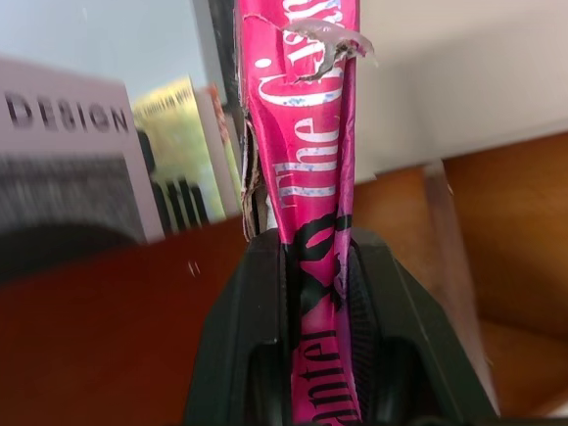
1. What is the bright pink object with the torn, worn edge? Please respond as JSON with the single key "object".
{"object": "book"}
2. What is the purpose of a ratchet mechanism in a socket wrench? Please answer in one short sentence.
It allows the handle to swing back without turning the fastener in reverse.
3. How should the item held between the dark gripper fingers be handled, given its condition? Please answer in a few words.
Gently, to avoid further tearing.
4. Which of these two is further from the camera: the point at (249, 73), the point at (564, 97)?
The point at (564, 97).
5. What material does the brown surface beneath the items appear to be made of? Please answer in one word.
Wood
